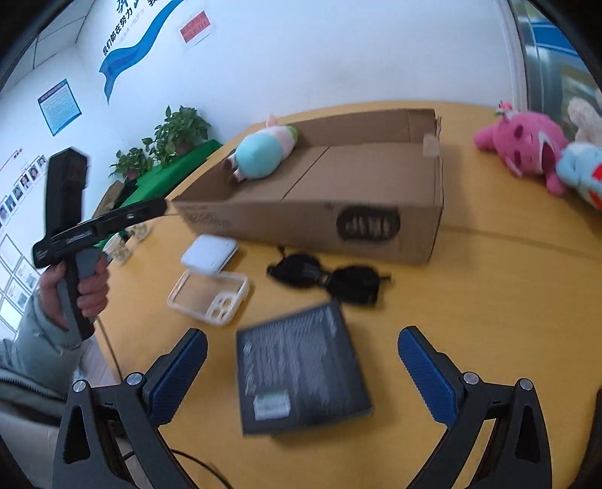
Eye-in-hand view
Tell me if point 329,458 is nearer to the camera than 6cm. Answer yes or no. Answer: No
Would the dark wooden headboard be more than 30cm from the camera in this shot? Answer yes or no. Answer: Dark wooden headboard not visible
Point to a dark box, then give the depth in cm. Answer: 301,369, 16.8cm
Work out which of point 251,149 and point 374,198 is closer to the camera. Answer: point 374,198
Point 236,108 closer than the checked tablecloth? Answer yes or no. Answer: Checked tablecloth not visible
